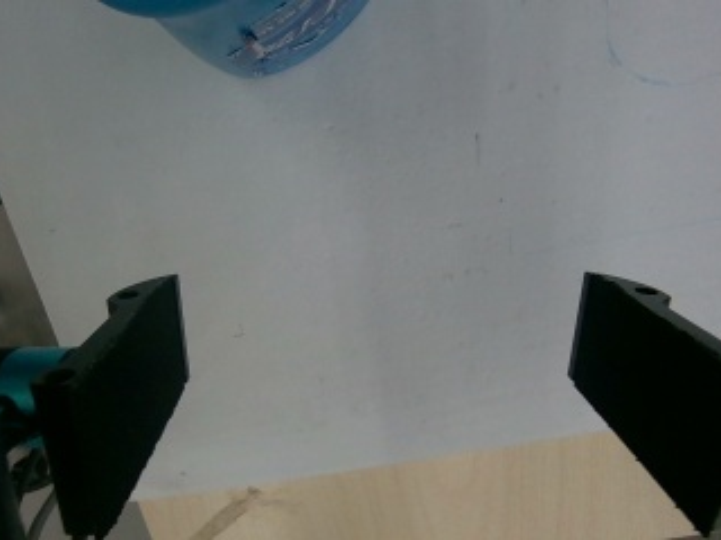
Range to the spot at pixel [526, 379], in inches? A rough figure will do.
11

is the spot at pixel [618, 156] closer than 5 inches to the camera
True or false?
false

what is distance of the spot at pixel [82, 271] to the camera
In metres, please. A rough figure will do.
0.25

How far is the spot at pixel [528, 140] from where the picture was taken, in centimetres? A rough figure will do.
25

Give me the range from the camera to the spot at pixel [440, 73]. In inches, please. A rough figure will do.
9

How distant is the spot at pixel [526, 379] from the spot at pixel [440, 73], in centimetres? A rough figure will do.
17

